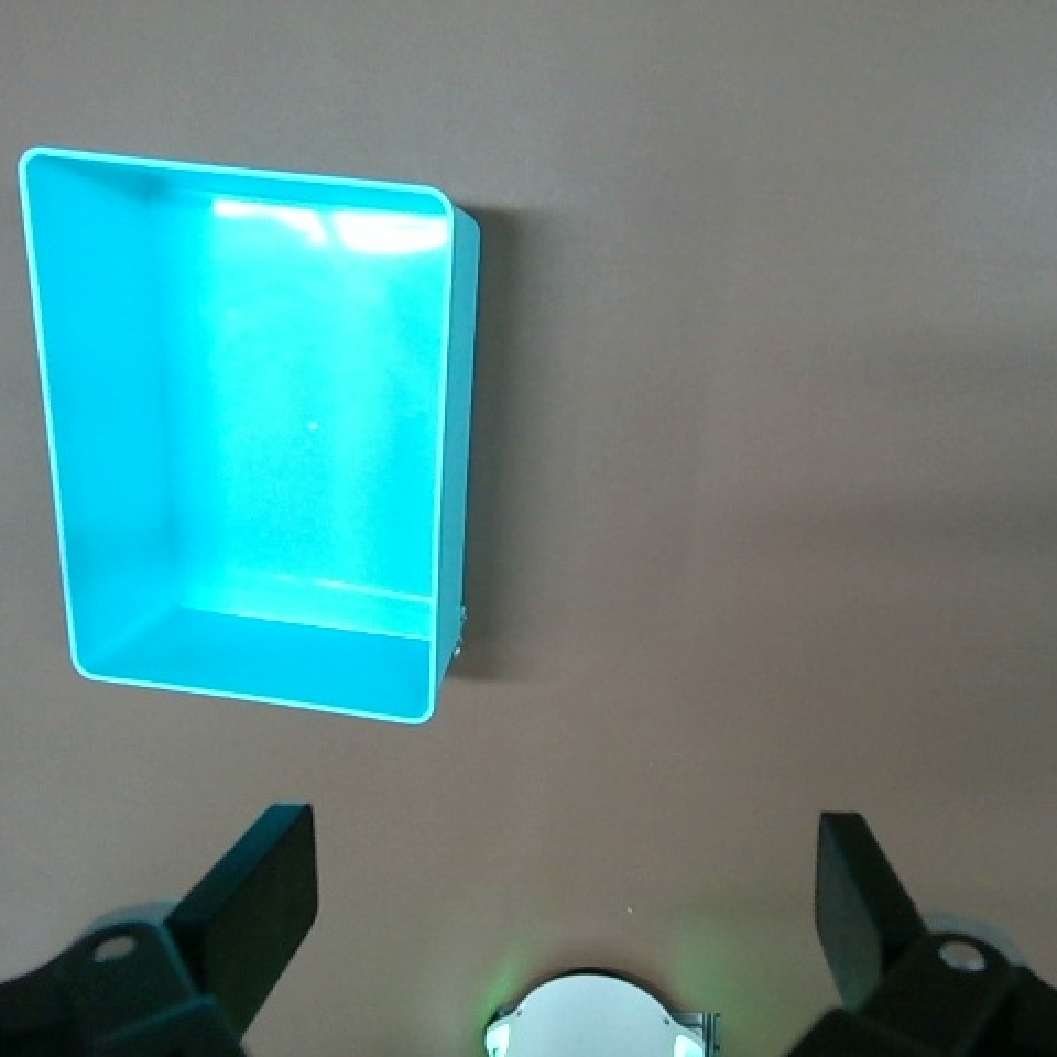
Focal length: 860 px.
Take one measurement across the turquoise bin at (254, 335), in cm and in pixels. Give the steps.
True span: about 25.1 cm
Edge pixels: (47, 427), (468, 444)
Apparent span = sqrt((468 - 47)^2 + (444 - 427)^2) = 421 px
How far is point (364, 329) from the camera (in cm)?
57.4
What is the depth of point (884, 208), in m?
0.526
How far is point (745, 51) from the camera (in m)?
0.506
